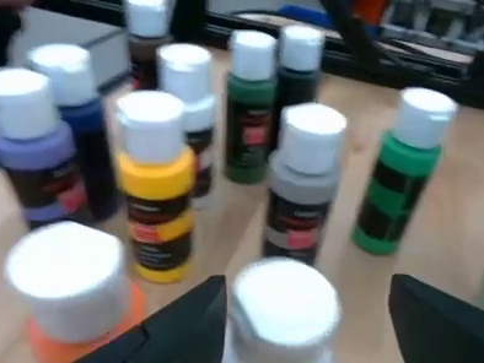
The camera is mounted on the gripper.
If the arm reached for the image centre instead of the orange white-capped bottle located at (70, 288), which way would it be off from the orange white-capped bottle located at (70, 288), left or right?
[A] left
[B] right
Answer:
B
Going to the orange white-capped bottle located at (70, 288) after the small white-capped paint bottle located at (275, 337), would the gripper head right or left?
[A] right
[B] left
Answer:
B
